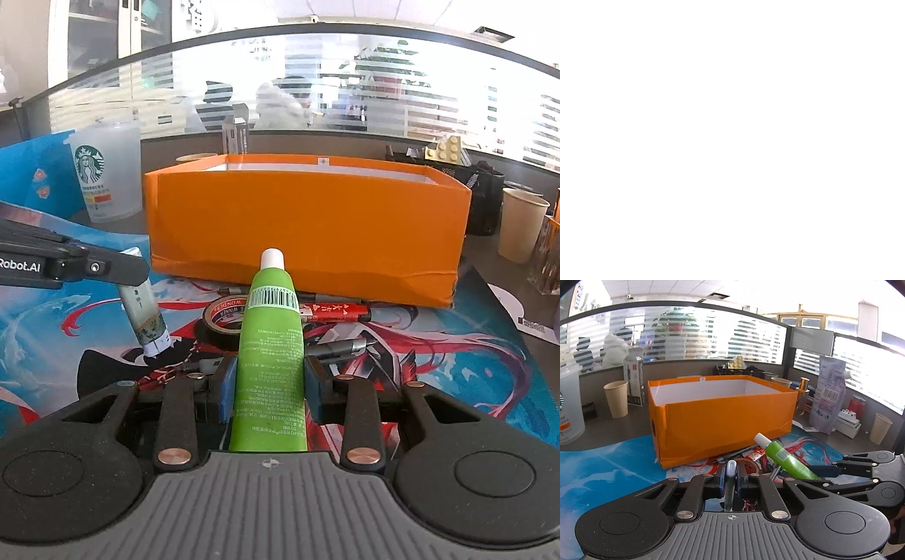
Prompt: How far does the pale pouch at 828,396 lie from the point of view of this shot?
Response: 38.2 centimeters

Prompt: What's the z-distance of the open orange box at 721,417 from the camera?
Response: 24.1 centimeters

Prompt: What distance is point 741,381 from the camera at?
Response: 46.3 centimeters

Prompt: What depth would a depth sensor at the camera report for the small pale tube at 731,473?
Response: 11.6 centimeters

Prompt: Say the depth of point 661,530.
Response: 4.7 centimeters

